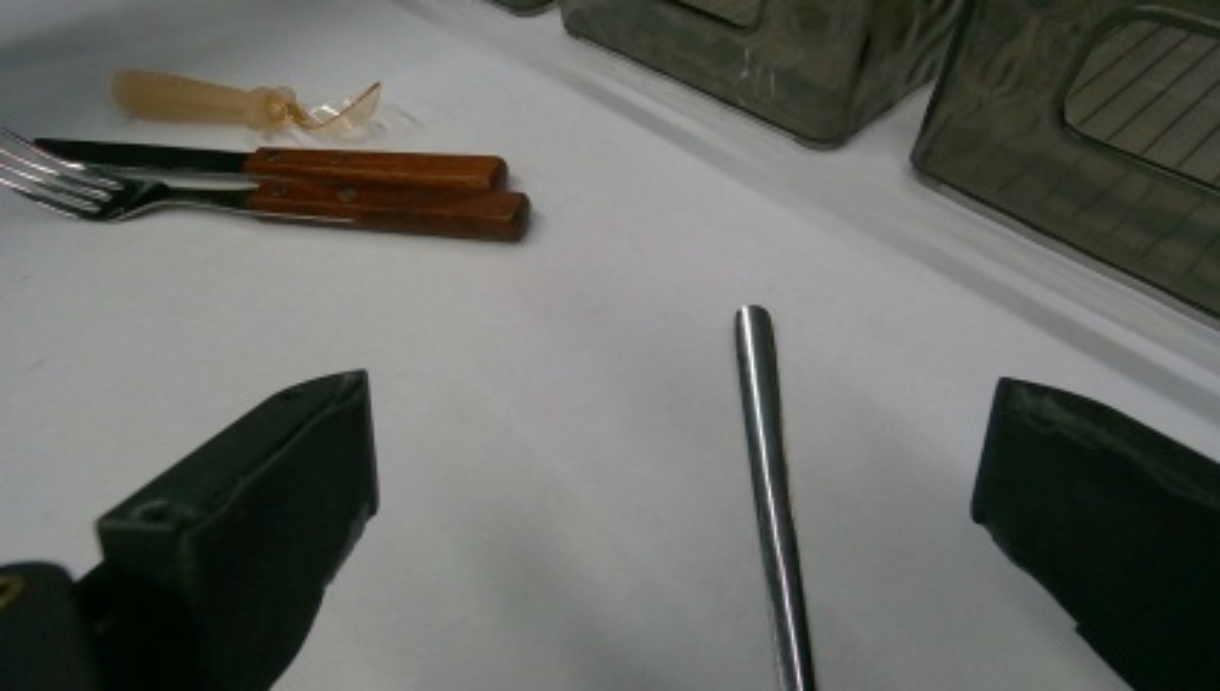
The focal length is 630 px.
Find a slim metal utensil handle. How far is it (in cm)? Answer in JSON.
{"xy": [755, 335], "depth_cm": 16.5}
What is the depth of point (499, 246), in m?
0.197
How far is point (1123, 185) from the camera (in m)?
0.159
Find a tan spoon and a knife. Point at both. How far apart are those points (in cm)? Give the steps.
Tan spoon: pixel (153, 96), depth ≈ 25.7 cm
Knife: pixel (392, 168), depth ≈ 20.9 cm
Gap across the image ≈ 12.4 cm
Depth gap = 25.7 - 20.9 = 4.8 cm
Distance = √(gap across the image² + depth gap²) = √(12.4² + 4.8²) = 13.3 cm
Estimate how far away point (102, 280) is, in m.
0.204
